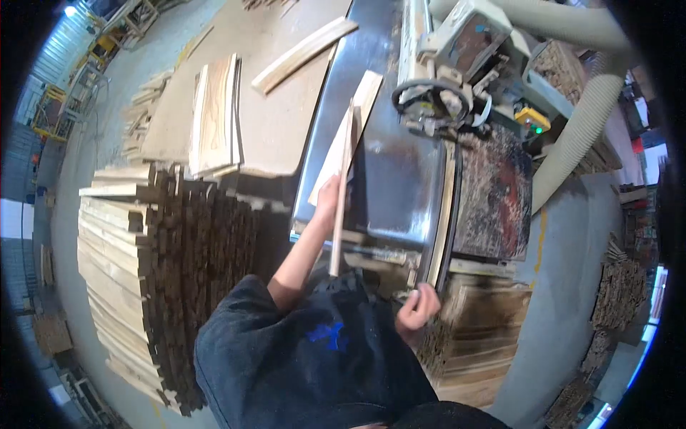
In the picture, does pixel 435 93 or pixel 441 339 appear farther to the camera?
pixel 441 339

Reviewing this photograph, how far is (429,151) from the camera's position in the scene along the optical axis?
642mm

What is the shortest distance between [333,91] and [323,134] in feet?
0.552

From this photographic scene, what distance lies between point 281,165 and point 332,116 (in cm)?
22.4

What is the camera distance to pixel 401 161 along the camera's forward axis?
2.110 ft

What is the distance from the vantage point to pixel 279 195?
141.0cm

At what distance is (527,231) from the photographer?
63.7cm

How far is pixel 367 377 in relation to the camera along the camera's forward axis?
0.204 metres

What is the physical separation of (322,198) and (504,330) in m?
1.182

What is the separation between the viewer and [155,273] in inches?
17.51

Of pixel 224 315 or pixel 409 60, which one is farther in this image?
pixel 409 60

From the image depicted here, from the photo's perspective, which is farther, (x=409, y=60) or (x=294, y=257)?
(x=409, y=60)

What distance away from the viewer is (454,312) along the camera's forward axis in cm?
89.3

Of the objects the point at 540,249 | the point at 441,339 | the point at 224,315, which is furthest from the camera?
the point at 540,249

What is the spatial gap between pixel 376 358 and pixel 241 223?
3.159 feet

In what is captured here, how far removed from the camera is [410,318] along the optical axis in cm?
45.9

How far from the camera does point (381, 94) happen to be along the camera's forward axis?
649 millimetres

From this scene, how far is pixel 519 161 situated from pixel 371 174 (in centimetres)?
64.4

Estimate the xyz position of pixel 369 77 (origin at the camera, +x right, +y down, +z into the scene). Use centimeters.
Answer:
(10.6, -47.5, 64.4)

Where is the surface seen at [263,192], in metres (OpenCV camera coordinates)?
(-0.501, -0.150, 1.395)

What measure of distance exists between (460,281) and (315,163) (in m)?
0.887

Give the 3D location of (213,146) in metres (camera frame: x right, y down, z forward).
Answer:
(-0.420, -0.231, 0.623)

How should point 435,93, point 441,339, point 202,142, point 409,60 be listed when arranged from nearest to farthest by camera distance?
point 435,93 → point 409,60 → point 202,142 → point 441,339
